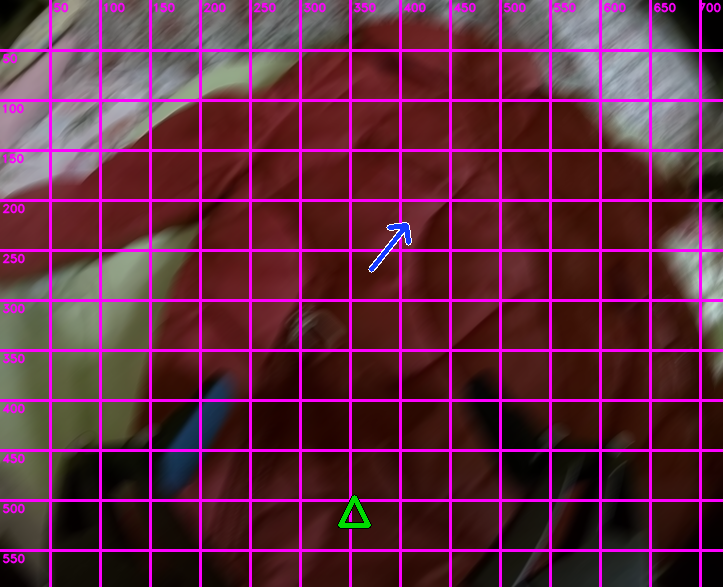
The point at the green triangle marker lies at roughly 103 millimetres from the camera.
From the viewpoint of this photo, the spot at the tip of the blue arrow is 157 millimetres away.
